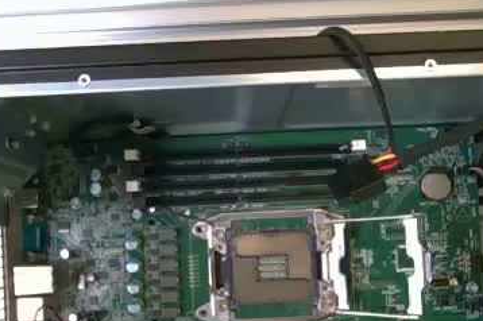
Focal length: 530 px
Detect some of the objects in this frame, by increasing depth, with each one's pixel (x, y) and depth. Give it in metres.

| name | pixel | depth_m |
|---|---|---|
| black power cable | [347, 42] | 0.207 |
| black cable connector | [358, 180] | 0.224 |
| black RAM slot | [317, 165] | 0.360 |
| black RAM slot | [325, 149] | 0.360 |
| black RAM slot | [231, 182] | 0.360 |
| black RAM slot | [320, 194] | 0.360 |

